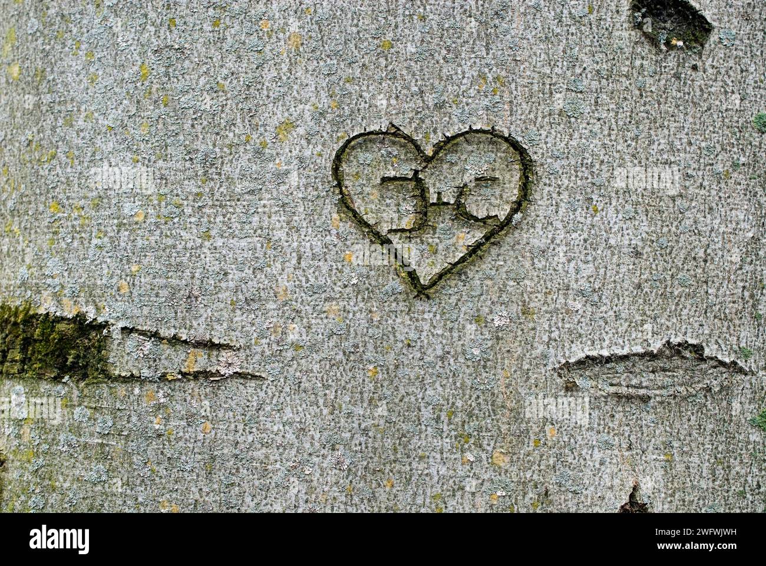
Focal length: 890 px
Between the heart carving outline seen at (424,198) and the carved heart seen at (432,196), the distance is 0.005 m.
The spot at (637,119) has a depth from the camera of 0.590 m.
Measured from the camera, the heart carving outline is 0.590 m away.
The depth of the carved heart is 0.590 m.
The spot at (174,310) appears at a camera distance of 0.596 m.
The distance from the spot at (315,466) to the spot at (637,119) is 0.314 m.
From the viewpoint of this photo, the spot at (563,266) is 0.585 m away.
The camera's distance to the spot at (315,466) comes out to 0.586 m.
